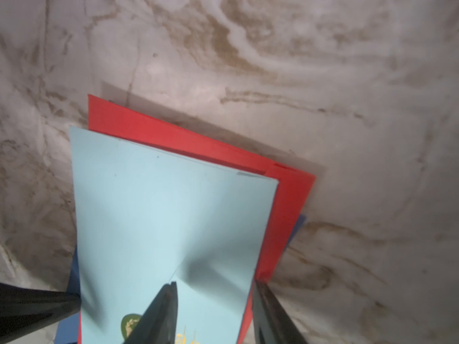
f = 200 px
Input: In which lateral direction, left or right, does the thin light blue paper envelope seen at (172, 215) sit relative to the gripper?
Output: Left
Input: How far away along the pointing direction is the thin light blue paper envelope from the gripper fingertips?
Output: About 1.9 cm
Input: on the wrist cam picture how far up or down is the thin light blue paper envelope from where the fingers aim
Output: Up: 2.8 cm
